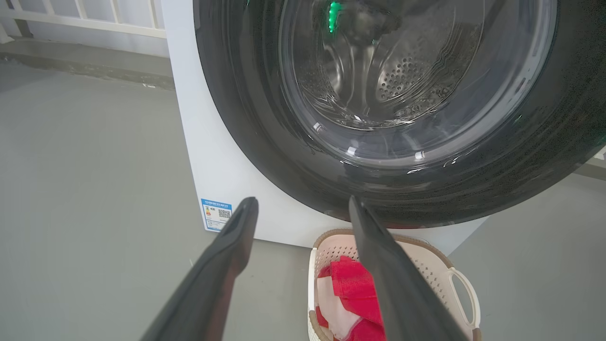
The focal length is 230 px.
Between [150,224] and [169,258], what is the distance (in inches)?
4.73

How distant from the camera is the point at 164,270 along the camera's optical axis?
0.514m

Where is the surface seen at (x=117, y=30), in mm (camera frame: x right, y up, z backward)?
(-824, 599, -991)

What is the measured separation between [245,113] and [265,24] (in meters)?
0.118

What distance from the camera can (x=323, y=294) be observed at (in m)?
0.469

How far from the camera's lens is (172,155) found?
78.2 cm

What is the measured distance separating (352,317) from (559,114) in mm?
451

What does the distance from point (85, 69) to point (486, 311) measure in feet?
5.750

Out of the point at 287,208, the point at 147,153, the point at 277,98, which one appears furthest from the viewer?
the point at 147,153

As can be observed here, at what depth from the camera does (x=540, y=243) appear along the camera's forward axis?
2.388ft

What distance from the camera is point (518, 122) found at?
0.299m

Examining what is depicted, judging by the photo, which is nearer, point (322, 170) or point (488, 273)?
point (322, 170)

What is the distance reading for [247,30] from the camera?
27.5 centimetres

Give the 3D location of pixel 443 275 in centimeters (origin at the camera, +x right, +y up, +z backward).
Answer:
(29.2, -23.0, -47.1)

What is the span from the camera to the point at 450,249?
528 mm

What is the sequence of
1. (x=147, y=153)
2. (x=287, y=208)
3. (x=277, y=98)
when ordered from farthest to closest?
(x=147, y=153) > (x=287, y=208) > (x=277, y=98)

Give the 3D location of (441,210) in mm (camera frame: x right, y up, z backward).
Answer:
(222, -74, -368)

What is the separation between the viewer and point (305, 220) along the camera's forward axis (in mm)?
517

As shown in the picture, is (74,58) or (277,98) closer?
(277,98)

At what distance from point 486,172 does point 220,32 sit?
0.412 m

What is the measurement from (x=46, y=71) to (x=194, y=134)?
138.9 centimetres

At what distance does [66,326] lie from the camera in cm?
40.4
